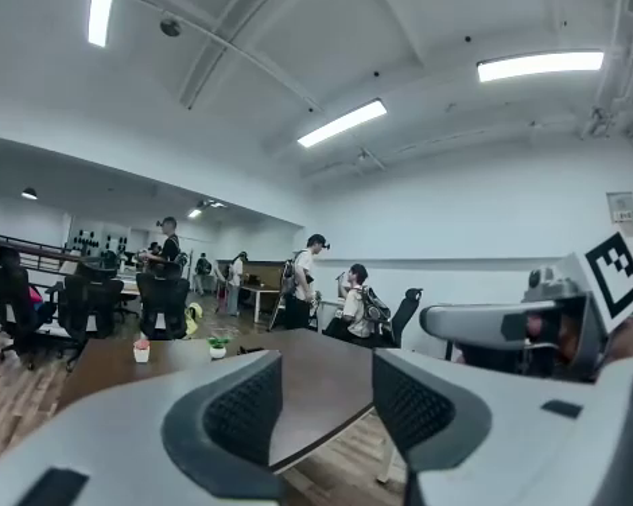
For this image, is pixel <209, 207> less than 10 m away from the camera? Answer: Yes.
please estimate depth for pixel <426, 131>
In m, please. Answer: 2.415
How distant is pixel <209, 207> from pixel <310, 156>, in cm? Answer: 332.0
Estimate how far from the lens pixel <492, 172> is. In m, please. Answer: 2.131
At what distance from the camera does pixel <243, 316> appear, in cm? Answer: 459.1
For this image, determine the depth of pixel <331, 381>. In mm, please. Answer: 685
